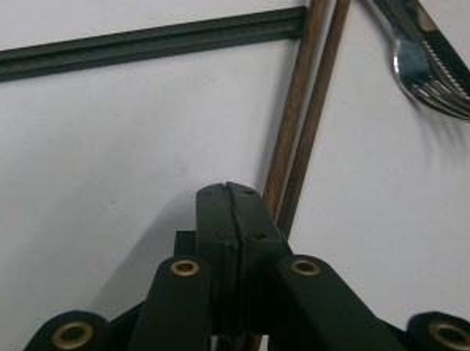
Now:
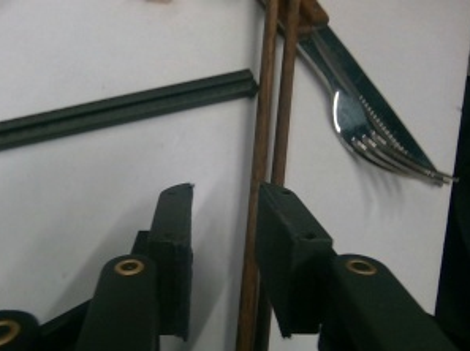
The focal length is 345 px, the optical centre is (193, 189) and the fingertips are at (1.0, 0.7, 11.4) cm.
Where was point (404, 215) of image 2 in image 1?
[467, 166]
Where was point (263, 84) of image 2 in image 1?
[310, 28]
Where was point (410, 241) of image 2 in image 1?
out of view
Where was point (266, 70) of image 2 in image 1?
[315, 12]
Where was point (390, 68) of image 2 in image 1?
[456, 15]
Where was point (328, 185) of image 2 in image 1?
[385, 131]
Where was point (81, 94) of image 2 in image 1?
[127, 22]
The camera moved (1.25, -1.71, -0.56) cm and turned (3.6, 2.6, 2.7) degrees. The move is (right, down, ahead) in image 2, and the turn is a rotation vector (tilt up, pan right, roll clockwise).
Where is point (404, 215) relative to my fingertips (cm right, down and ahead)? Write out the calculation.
Match in image 1: (467, 166)
Lens distortion: small
Corrected for the turn = (467, 166) rotated by (-3.6, -2.6, -2.7) degrees = (441, 176)
Shift in y = 176 − 215 = -39 px
Pixels from centre = 176 − 189 = -13 px
Depth = (focal length × move down − pixels from centre × move ahead) ÷ shift = (345 × (-1.71) − (-13) × (-0.56)) ÷ (-39) = (-589.95 − 7.28) ÷ (-39) = -597.23 ÷ (-39) = 15.3 cm
Right of the camera ≈ 9.5 cm
Down from the camera ≈ 1.2 cm
Offset = (right, down, depth) − fingertips = (9.5, 1.2, 15.3) − (1.0, 0.7, 11.4) = (8.5, 0.5, 3.9) cm
If I closed now, would that point be between the fingertips? no
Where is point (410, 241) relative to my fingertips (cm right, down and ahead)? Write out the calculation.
Match in image 1: out of view, so can't triangulate
Depth ≈ 14.6 cm
Right of the camera = (x − centre x) × depth ÷ focal length = (410 − 193) × 14.6 ÷ 345 = 9.2 cm
Down from the camera = (y − centre y) × depth ÷ focal length = (241 − 189) × 14.6 ÷ 345 = 2.2 cm
Offset = (right, down, depth) − fingertips = (9.2, 2.2, 14.6) − (1.0, 0.7, 11.4) = (8.2, 1.5, 3.2) cm
If I closed now, would that point be between the fingertips? no
